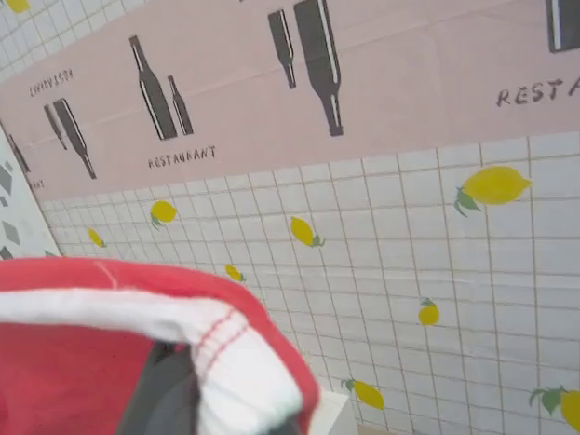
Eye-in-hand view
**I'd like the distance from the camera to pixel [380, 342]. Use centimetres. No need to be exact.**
77 centimetres

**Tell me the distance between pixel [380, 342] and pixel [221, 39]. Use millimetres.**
526 millimetres

